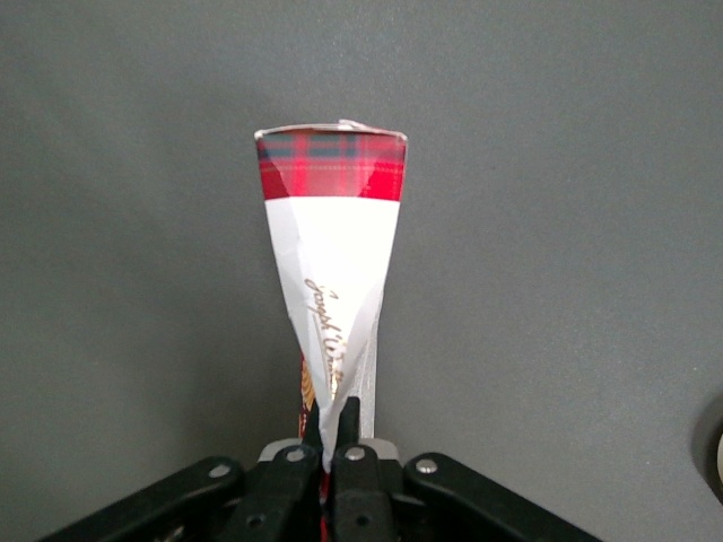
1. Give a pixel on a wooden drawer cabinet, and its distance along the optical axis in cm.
I can't tell, because I don't see any wooden drawer cabinet.
2. How far does the surface at x=154, y=314 lie from the point of view of this shot (cm)?
approximately 22.1 centimeters
3. Locate the red cookie box and estimate the distance from the camera (cm).
x=331, y=283, 12.9 centimeters
4. Guess how far the surface at x=124, y=479 is from the lens. Measure in cm.
approximately 23.1 centimeters
